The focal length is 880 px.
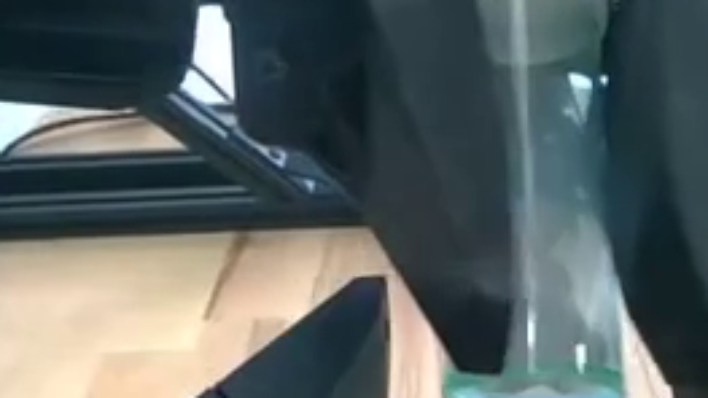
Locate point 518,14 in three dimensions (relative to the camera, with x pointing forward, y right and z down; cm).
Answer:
(10.8, 2.1, -2.3)

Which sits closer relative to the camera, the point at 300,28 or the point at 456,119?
the point at 456,119

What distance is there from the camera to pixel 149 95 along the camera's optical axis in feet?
0.475

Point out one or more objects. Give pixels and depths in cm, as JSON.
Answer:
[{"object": "teal-green bottle", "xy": [542, 186], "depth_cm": 10.1}]

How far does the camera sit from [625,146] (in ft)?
0.321

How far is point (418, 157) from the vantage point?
0.093m

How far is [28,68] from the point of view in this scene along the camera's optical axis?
0.143 m

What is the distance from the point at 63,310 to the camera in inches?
19.40

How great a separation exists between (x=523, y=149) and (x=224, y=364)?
35.9 cm

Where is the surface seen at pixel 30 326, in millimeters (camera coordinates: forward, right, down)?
(484, -168, 67)

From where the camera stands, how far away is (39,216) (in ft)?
1.806

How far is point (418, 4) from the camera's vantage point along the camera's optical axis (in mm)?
97

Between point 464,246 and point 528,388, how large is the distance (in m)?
0.019

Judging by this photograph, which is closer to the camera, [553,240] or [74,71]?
[553,240]

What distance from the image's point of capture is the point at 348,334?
8.7cm

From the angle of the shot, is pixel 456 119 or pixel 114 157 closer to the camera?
pixel 456 119

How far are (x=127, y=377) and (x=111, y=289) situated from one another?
0.256ft
